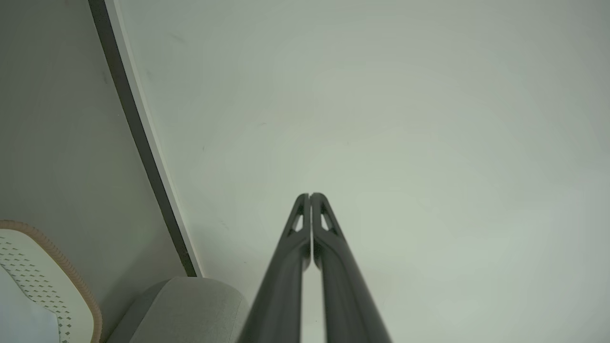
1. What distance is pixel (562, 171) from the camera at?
0.649m.
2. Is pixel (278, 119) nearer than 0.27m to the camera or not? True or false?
False.
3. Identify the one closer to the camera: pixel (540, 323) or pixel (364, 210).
Pixel (364, 210).
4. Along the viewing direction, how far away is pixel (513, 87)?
0.553m.
